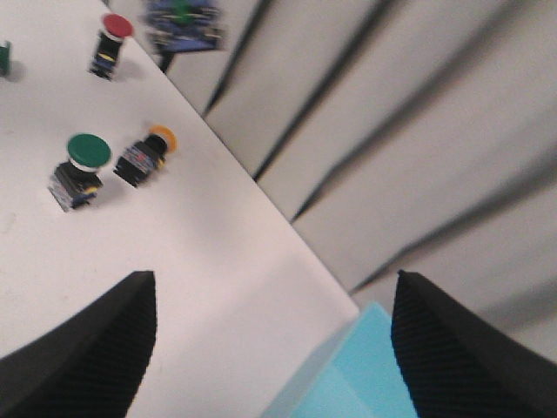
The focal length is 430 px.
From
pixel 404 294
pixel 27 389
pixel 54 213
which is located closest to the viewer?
pixel 27 389

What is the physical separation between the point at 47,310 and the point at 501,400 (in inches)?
15.24

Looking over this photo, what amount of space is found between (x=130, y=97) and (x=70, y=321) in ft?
1.793

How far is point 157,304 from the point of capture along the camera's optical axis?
43.4 cm

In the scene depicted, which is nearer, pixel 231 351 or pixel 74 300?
pixel 74 300

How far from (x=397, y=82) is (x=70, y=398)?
0.445 meters

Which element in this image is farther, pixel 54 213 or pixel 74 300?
pixel 54 213

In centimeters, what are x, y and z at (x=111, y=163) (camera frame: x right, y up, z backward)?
(-19.1, 4.1, -50.1)

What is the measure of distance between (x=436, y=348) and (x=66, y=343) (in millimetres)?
73

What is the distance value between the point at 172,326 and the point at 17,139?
0.824ft

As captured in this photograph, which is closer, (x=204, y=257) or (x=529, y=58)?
(x=529, y=58)

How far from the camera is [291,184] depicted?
1.930 ft

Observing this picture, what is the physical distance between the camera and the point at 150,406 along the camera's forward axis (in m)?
0.376

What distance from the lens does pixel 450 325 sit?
8.6cm

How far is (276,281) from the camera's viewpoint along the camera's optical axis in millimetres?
543

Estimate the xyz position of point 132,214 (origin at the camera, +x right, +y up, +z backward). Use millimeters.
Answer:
(-159, -17, -477)

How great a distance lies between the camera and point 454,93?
43.5 cm

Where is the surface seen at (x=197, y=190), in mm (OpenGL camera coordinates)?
(-102, 11, -556)

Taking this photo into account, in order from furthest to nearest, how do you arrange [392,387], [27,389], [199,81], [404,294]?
[199,81] → [392,387] → [404,294] → [27,389]

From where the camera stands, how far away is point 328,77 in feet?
1.689

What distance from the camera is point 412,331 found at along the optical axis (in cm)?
10.3

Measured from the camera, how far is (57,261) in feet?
1.310

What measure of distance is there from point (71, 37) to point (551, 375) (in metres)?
0.656
